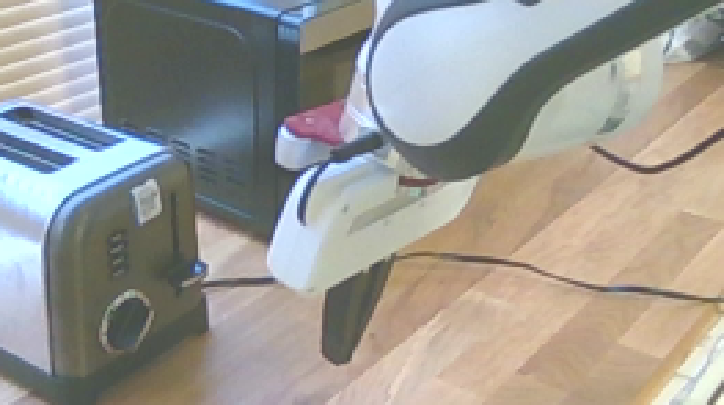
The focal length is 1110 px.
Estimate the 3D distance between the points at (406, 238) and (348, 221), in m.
0.092
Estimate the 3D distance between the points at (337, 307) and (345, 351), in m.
0.037
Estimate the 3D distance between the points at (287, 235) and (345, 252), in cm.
4.3
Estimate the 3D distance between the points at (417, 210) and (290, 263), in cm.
11.7
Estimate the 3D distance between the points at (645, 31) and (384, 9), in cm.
20.7
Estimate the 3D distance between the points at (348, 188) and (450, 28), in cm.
15.3
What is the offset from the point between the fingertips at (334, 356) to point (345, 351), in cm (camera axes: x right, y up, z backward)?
0.7, 0.6, 1.8
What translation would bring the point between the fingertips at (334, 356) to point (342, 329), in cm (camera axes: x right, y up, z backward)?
0.4, 2.3, 3.0
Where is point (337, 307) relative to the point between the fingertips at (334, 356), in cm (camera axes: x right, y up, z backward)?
0.0, 3.8, 3.5
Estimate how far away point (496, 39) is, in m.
0.512
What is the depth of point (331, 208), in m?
0.652
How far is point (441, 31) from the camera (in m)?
0.528
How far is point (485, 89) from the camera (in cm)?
51.9
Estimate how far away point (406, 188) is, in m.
0.701
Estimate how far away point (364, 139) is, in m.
0.675
